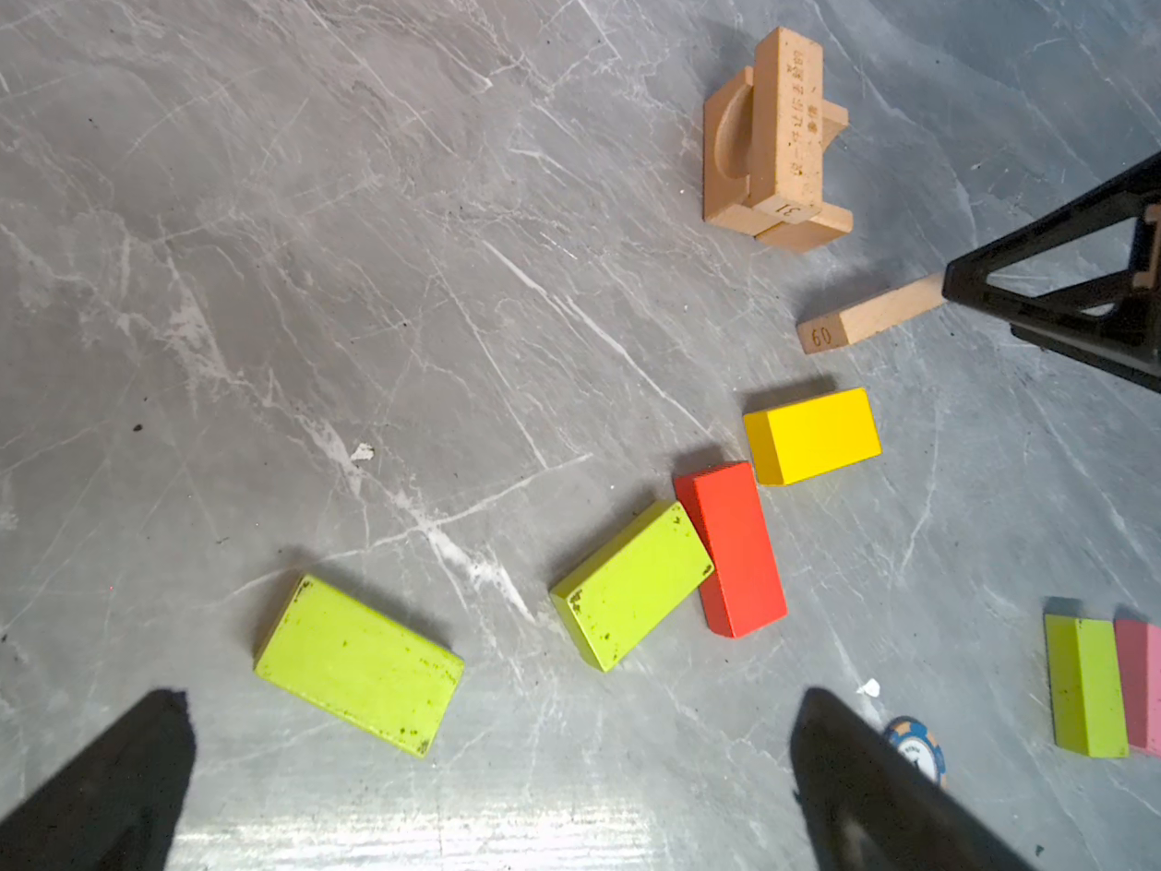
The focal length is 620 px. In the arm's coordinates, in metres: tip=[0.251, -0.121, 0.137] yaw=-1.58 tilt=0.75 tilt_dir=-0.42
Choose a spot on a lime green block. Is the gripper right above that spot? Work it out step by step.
Lime green block: pixel (339, 656)
Where the gripper would land: (361, 617)
Gap right in the image ≈ -0.006 m
Gap up in the image ≈ -0.011 m
Image right, in the arm's axes = (cos(yaw), sin(yaw)) = (cos(-1.58), sin(-1.58)) = (-0.009, -1.000)
Image up, in the arm's axes = (-sin(yaw), cos(yaw)) = (1.000, -0.009)
Move = gap right * image right + gap up * image up = -0.006 * (-0.009, -1.000) + (-0.011) * (1.000, -0.009) = (-0.011, 0.006) m
New position = tip + move = (0.251, -0.121) + (-0.011, 0.006) = (0.240, -0.115) m
Distance to move = sqrt((-0.011)^2 + 0.006^2) = 0.013 m
Lined up (within 0.02 m)? 0.013 < 0.02, so yes
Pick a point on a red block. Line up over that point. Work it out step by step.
Red block: pixel (720, 495)
Where the gripper would land: (361, 617)
Gap right in the image ≈ 0.142 m
Gap up in the image ≈ 0.036 m
Image right, in the arm's axes = (cos(yaw), sin(yaw)) = (cos(-1.58), sin(-1.58)) = (-0.009, -1.000)
Image up, in the arm's axes = (-sin(yaw), cos(yaw)) = (1.000, -0.009)
Move = gap right * image right + gap up * image up = 0.142 * (-0.009, -1.000) + 0.036 * (1.000, -0.009) = (0.035, -0.142) m
New position = tip + move = (0.251, -0.121) + (0.035, -0.142) = (0.286, -0.263) m
Distance to move = sqrt(0.035^2 + (-0.142)^2) = 0.146 m
Lined up before the move (within 0.02 m)? 0.146 >= 0.02, so no
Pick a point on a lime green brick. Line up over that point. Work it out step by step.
Lime green brick: pixel (1083, 641)
Where the gripper would land: (361, 617)
Gap right in the image ≈ 0.360 m
Gap up in the image ≈ -0.030 m
Image right, in the arm's axes = (cos(yaw), sin(yaw)) = (cos(-1.58), sin(-1.58)) = (-0.009, -1.000)
Image up, in the arm's axes = (-sin(yaw), cos(yaw)) = (1.000, -0.009)
Move = gap right * image right + gap up * image up = 0.360 * (-0.009, -1.000) + (-0.030) * (1.000, -0.009) = (-0.033, -0.360) m
New position = tip + move = (0.251, -0.121) + (-0.033, -0.360) = (0.218, -0.481) m
Distance to move = sqrt((-0.033)^2 + (-0.360)^2) = 0.362 m
Lined up before the move (within 0.02 m)? 0.362 >= 0.02, so no
